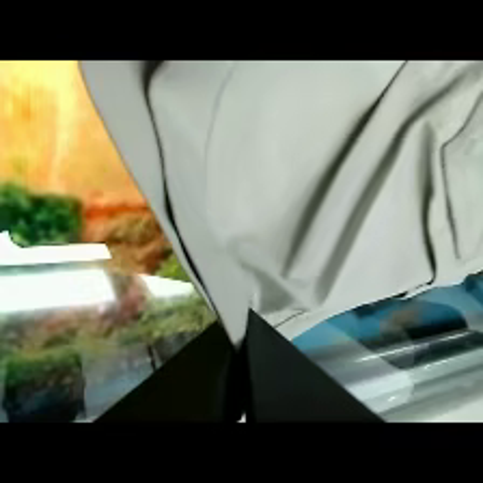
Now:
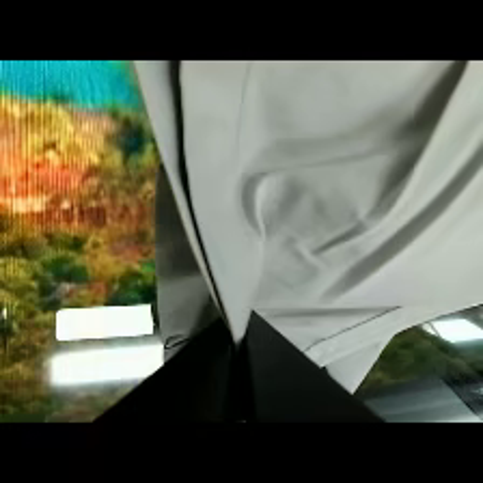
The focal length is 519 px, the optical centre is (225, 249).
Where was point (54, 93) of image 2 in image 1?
out of view
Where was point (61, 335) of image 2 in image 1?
out of view
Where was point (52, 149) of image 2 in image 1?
out of view
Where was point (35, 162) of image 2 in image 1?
out of view
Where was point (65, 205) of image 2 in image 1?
out of view
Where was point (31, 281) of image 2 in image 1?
out of view
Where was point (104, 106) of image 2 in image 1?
out of view
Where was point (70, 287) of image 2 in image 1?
out of view
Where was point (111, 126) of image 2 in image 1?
out of view
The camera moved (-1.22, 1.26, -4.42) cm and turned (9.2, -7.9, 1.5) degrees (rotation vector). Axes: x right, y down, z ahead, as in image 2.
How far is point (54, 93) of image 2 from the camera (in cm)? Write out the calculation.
In image 1: out of view, so can't triangulate
Depth ≈ 15.1 cm
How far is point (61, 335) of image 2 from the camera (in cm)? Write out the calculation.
In image 1: out of view, so can't triangulate
Depth ≈ 18.7 cm
